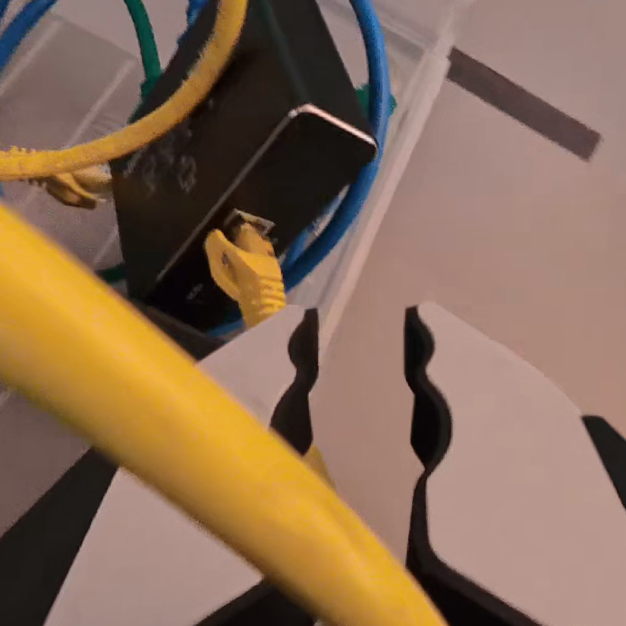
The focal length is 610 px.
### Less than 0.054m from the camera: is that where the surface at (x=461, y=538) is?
no

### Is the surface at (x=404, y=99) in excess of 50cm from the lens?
no

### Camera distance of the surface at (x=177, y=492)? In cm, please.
It's about 4.2cm away.

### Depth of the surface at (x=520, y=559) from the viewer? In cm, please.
Maybe 6.9cm.

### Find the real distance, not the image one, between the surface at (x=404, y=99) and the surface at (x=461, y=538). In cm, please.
They're about 17.1cm apart.

